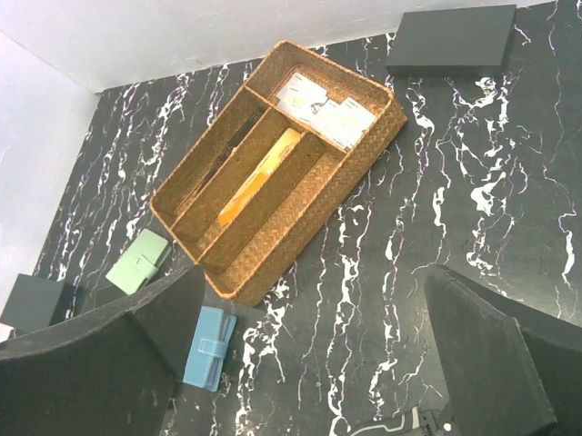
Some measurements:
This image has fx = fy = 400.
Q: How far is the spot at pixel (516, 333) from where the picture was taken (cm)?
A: Approx. 7.8cm.
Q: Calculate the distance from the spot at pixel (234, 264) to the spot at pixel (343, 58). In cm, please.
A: Approx. 38.3cm.
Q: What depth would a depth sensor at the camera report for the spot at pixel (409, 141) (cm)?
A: Approx. 54.0cm.
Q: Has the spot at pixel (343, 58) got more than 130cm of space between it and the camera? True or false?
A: False.
